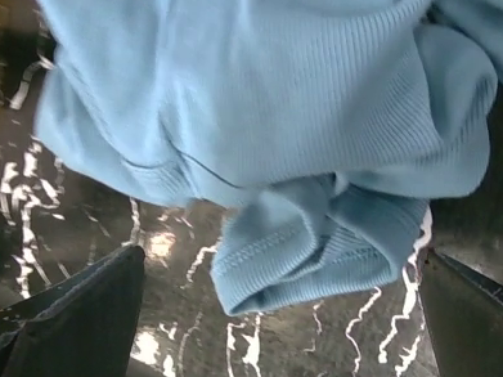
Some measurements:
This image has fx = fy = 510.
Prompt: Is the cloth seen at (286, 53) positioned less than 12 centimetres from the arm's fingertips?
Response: yes

